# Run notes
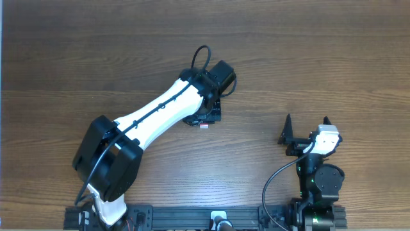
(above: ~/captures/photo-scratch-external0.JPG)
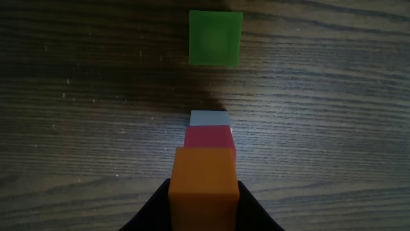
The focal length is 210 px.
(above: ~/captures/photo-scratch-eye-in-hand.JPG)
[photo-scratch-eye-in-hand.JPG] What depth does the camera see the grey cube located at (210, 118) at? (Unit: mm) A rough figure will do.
~141 mm
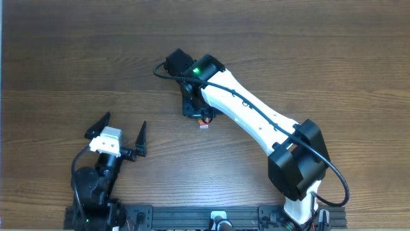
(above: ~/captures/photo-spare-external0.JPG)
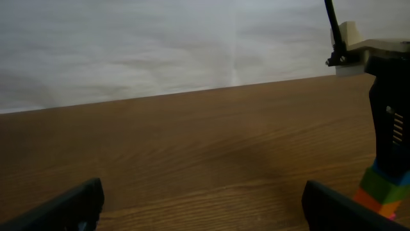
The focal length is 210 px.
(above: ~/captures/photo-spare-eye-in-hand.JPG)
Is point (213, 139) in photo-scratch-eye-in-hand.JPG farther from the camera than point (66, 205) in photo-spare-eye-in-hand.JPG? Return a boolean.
true
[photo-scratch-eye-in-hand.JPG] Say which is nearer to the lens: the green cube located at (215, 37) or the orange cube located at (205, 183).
the orange cube
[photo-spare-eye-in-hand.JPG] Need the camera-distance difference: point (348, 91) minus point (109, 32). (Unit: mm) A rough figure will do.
~95 mm
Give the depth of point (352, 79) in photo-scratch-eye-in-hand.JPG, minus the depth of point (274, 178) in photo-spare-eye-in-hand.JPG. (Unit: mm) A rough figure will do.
-195 mm
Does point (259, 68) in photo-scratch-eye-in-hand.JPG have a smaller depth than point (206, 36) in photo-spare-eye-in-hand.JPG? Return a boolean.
true
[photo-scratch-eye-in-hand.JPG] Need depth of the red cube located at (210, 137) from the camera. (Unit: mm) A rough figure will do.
~115 mm
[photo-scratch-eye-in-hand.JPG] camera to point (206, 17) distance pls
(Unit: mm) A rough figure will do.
~102 mm
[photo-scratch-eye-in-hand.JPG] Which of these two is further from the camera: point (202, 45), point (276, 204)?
point (276, 204)
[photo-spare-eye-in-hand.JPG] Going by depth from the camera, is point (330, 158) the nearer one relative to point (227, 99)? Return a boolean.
true
